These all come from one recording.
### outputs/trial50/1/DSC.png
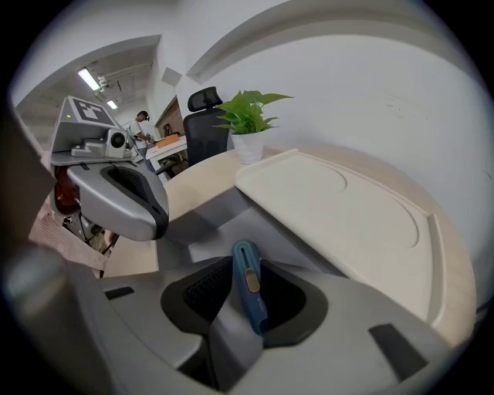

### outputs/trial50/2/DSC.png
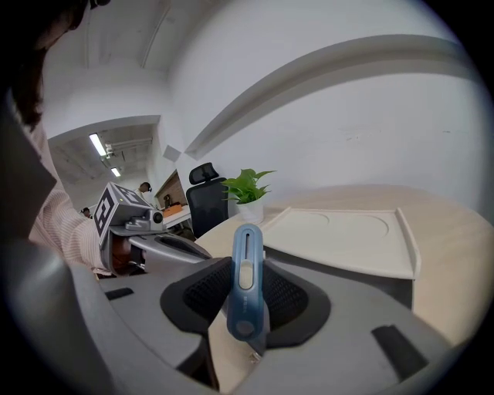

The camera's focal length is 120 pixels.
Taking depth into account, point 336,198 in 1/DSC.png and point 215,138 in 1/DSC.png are 104 centimeters apart.
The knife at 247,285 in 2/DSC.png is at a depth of 9 centimeters.
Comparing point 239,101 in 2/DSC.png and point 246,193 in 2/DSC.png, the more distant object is point 239,101 in 2/DSC.png.
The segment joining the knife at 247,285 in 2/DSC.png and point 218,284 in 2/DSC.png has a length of 3 centimeters.
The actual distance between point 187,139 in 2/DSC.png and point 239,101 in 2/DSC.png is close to 86 centimeters.
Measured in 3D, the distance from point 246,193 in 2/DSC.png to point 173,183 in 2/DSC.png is 284 centimeters.
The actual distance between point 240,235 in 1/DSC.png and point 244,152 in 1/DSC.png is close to 27 centimeters.
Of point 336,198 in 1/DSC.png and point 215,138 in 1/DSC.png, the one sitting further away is point 215,138 in 1/DSC.png.
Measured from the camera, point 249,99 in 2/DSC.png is 69 centimeters away.
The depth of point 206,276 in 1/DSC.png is 7 centimeters.
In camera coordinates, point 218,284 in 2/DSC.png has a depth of 8 centimeters.
